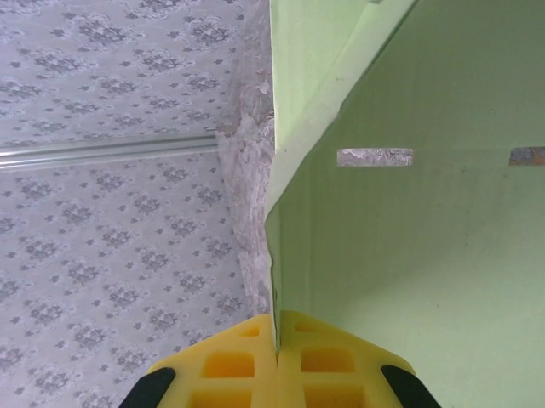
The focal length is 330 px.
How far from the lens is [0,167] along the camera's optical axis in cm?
61.3

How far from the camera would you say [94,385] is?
584 mm

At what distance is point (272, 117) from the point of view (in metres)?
0.35

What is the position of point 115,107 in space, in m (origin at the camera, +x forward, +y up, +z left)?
(0.556, 0.163, 0.266)

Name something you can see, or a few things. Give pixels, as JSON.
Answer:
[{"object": "paper box", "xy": [426, 255]}]

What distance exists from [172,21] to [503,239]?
41.2cm

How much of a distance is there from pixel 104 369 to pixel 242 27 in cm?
61.2

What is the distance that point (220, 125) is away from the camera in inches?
24.71

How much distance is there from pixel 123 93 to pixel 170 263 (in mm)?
329

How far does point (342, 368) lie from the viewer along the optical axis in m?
0.07

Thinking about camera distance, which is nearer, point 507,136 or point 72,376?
point 507,136

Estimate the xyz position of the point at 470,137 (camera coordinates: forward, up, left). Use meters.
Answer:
(0.139, 0.028, -0.083)

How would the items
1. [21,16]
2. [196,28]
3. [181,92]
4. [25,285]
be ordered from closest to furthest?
[21,16] < [196,28] < [181,92] < [25,285]

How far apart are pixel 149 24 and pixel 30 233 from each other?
18.13 inches

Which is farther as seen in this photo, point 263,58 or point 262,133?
point 262,133

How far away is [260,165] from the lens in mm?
421

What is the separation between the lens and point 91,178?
2.173ft

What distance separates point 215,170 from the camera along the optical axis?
73.4cm
